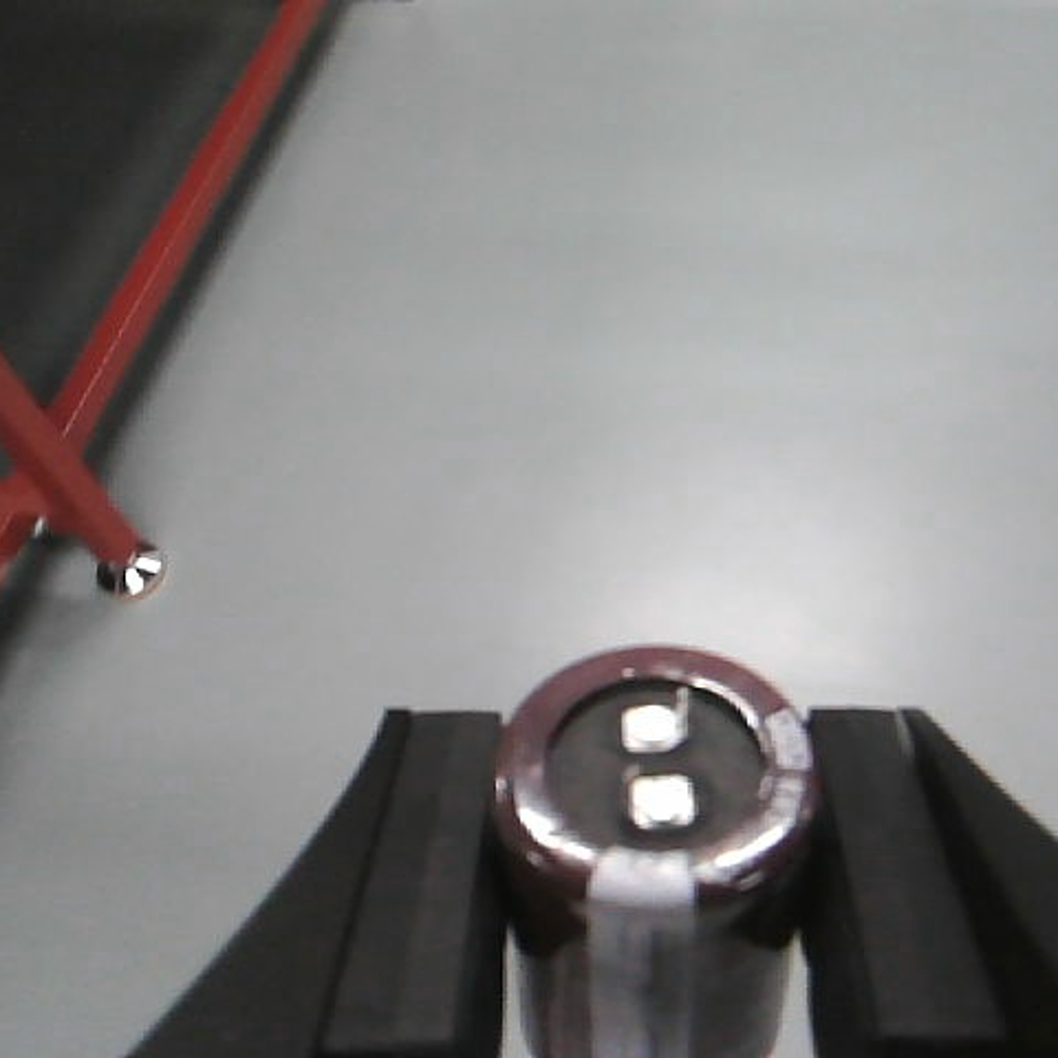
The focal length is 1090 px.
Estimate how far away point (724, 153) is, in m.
1.816
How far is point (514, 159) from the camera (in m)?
1.834
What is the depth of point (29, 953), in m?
1.115
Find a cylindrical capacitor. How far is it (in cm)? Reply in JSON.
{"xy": [655, 770], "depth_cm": 13.2}
